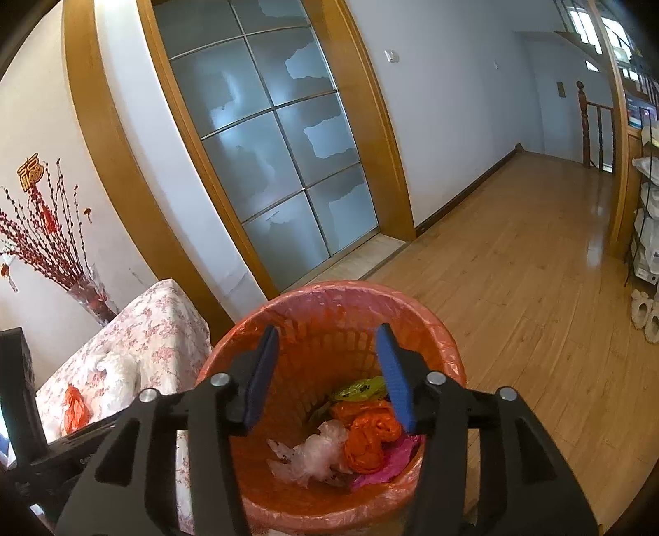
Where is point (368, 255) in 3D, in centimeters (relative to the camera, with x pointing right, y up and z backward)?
(27.2, 9.2, -167.6)

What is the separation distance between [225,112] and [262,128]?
0.22m

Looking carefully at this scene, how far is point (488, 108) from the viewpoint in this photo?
1.78m

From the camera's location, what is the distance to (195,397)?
64mm

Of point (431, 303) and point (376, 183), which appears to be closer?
point (431, 303)

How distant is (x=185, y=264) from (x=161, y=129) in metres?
0.55

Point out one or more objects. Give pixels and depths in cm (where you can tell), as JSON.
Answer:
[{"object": "orange bag", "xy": [76, 408]}, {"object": "clear plastic bag", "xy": [119, 367]}, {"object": "orange-red trash basket", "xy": [329, 297], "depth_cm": 32.3}]

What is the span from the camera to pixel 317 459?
0.27m

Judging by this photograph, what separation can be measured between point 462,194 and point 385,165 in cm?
91.1

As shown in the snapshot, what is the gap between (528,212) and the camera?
4.843 ft

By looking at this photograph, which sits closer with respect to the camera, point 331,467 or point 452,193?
point 331,467

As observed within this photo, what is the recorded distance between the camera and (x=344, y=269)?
5.376ft

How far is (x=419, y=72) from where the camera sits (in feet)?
4.03

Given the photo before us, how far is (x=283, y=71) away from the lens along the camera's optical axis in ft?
3.57

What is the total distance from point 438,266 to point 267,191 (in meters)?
1.06

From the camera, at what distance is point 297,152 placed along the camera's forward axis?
4.367 ft

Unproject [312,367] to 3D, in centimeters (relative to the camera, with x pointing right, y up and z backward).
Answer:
(-2.4, -15.3, -37.3)

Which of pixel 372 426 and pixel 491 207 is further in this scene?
pixel 491 207
